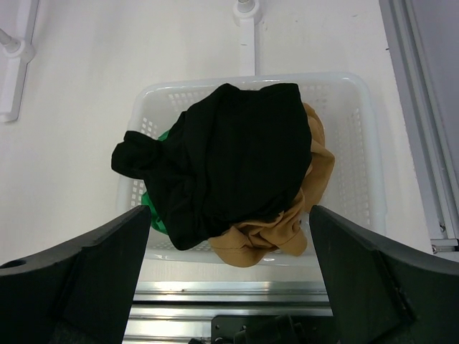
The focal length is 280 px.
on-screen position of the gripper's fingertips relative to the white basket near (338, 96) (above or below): below
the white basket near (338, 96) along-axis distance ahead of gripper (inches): 10.7
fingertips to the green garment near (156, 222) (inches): 11.0
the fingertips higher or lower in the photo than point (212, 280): higher
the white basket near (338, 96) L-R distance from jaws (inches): 6.3 to the right
